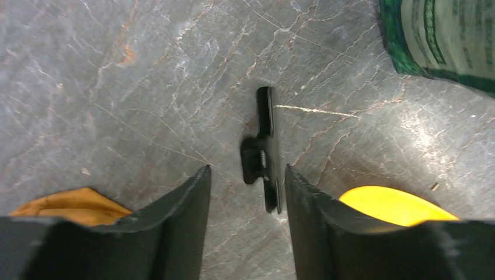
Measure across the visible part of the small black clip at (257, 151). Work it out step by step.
Actual span ≈ 3.3 cm
Edges: (240, 153), (279, 149)
Span in pixels = sqrt((279 - 240)^2 + (153 - 149)^2) = 39 px
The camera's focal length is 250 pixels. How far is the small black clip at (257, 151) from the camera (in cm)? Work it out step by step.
Depth = focal length * actual span / span in pixels = 250 * 3.3 / 39 = 21.2 cm
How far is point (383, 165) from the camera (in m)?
0.20
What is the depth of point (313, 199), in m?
0.10
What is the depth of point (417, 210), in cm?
14.8
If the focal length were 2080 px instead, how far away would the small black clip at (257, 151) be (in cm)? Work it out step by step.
Depth = focal length * actual span / span in pixels = 2080 * 3.3 / 39 = 176.0 cm
